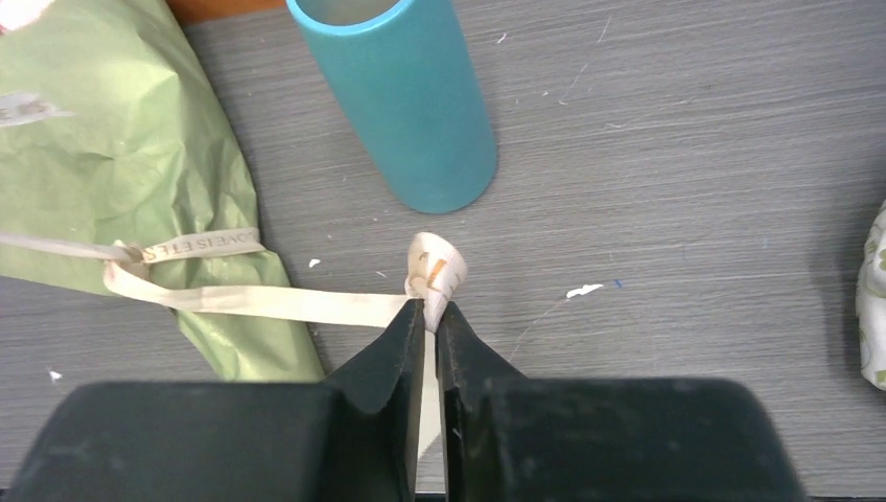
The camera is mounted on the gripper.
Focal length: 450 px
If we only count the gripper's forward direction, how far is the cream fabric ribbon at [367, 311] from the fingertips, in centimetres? Approx. 13.0 centimetres.
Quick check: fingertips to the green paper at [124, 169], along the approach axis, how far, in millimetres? About 211 millimetres.
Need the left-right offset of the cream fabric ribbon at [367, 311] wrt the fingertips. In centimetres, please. 5.6 centimetres to the left.
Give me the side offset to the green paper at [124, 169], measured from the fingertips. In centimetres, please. Something like 25.5 centimetres to the left.
